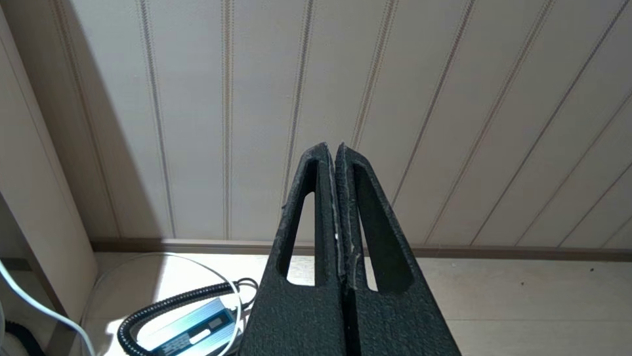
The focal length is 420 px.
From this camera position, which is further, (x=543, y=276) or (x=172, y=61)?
(x=543, y=276)

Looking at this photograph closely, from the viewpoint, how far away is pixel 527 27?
58.2 cm

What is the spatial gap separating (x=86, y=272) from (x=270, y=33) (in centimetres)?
60.9

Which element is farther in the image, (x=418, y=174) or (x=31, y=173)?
(x=418, y=174)

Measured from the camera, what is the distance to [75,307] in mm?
775

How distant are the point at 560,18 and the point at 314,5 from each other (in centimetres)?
32.5

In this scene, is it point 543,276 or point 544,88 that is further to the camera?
point 543,276

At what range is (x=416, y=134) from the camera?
72.4cm

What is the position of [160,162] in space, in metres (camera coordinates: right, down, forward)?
(-0.294, -0.030, 0.782)

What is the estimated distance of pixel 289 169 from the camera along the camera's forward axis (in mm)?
789

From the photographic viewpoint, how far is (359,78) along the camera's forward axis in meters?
0.651

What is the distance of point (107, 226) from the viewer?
91.0cm

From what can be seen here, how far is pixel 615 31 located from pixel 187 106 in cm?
62.9

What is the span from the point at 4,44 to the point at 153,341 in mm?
540

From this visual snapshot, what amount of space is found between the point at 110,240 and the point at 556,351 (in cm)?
92.5

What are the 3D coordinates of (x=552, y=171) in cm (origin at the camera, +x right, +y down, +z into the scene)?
(41.7, -1.3, 77.2)

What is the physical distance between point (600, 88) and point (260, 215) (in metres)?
0.631

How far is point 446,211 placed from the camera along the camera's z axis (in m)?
0.861

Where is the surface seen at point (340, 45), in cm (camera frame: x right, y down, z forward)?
(3.3, -19.1, 61.1)

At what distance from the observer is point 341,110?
2.275ft

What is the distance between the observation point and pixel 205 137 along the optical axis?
29.13 inches
